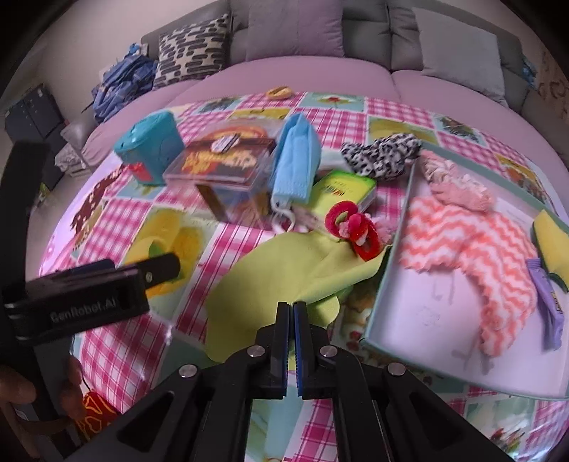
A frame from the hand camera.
### Depth check: which is nearer the camera, the yellow-green cloth near (281,273) or the leopard-print scrunchie near (380,153)?
The yellow-green cloth is nearer.

### dist the yellow-green cloth near (281,273) to the green box near (341,192)?
Around 80 millimetres.

### So how far away from us is the blue face mask near (295,160) in this picture?
I'd estimate 158 millimetres.

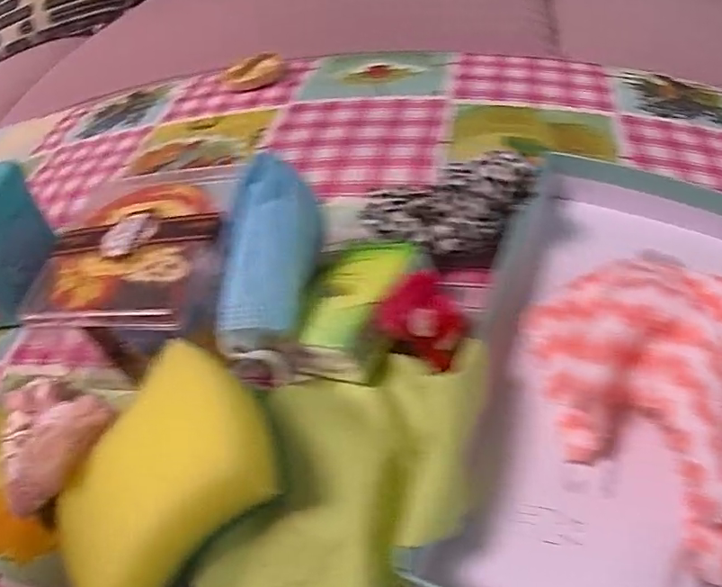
### dist the orange-and-white zigzag cloth near (697,402) to the yellow sponge near (166,483)?
Around 184 millimetres.

### So how far away from us is the yellow sponge near (166,483) in this picture?
I'd estimate 169 millimetres.

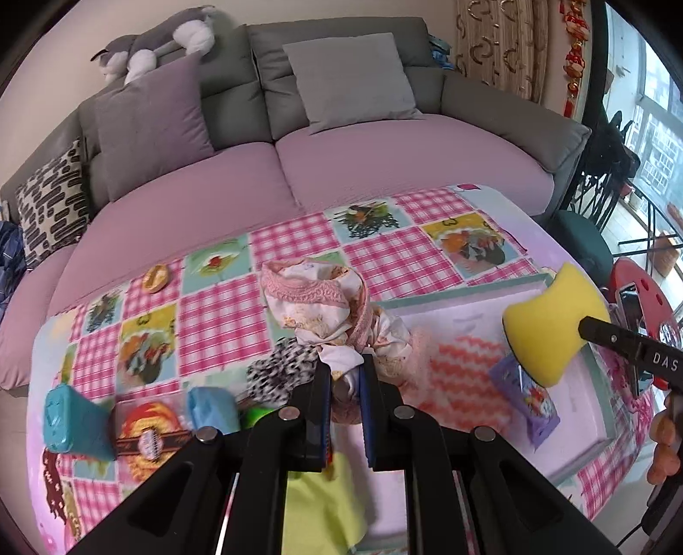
### dist the blue mask near (211,408) to the bunched pink-and-white floral cloth near (317,300)?
Around 150 millimetres.

### So how far away from us is the bunched pink-and-white floral cloth near (317,300) in this picture?
I'd estimate 109 millimetres.

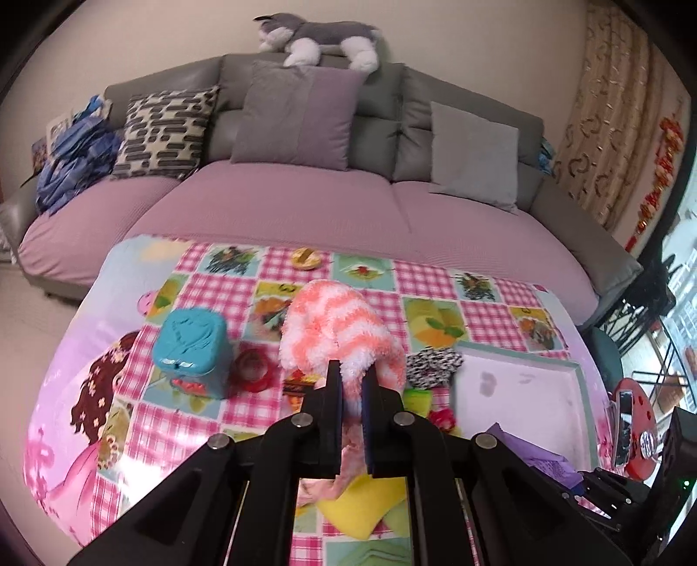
### dist pixel (478,120) to pixel (176,135)?
Around 1149 millimetres.

### So how far away from us is pixel (237,325) in this picture?
I'd estimate 369 millimetres.

